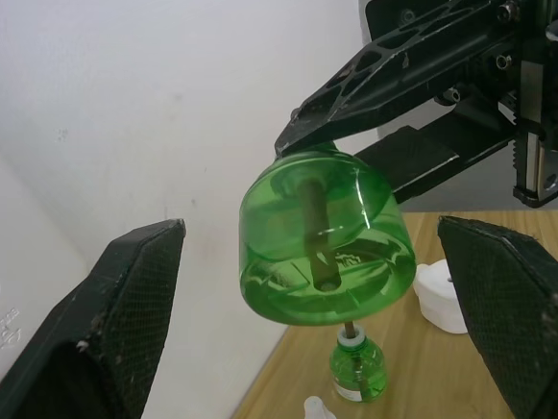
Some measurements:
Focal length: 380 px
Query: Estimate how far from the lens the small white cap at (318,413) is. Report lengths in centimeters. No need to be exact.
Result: approx. 26 cm
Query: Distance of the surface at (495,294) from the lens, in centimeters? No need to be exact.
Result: approx. 8 cm
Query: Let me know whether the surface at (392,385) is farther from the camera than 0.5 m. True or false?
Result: false
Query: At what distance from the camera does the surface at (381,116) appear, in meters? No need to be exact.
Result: approx. 0.10 m
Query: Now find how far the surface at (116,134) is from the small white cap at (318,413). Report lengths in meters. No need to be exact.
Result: approx. 0.23 m
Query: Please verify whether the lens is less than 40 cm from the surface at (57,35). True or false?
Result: true
